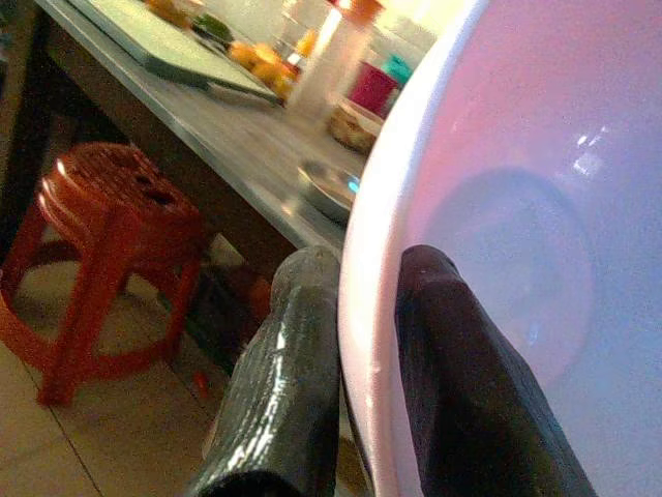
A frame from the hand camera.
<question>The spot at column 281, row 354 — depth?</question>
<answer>Approximately 60 mm.</answer>
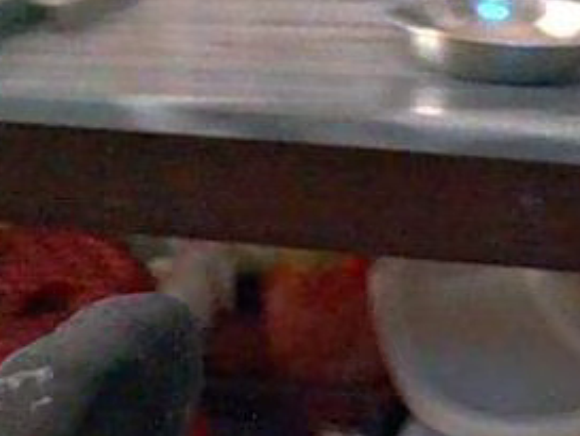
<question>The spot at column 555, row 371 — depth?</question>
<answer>Approximately 834 mm.</answer>
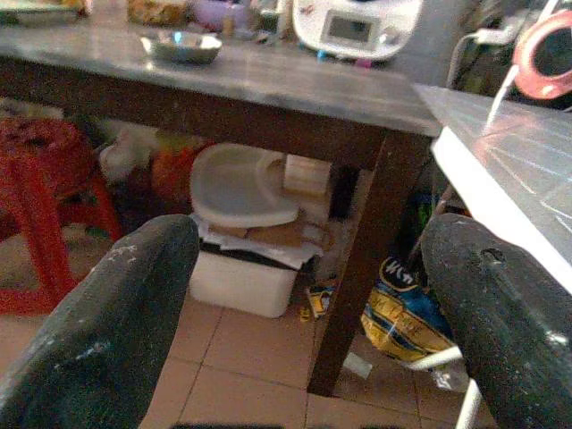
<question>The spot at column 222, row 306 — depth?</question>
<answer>Approximately 1008 mm.</answer>
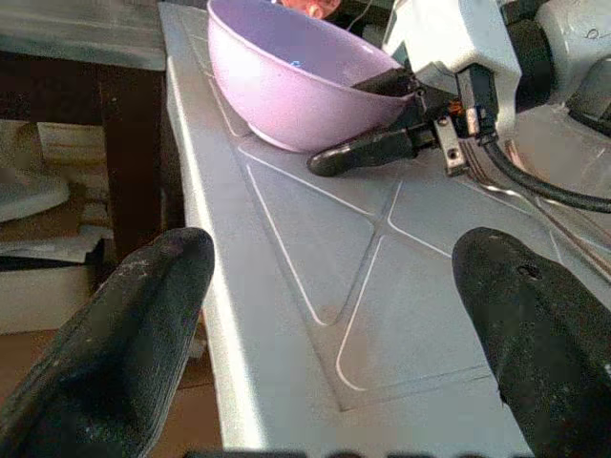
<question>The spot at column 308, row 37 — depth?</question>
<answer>Approximately 293 mm.</answer>
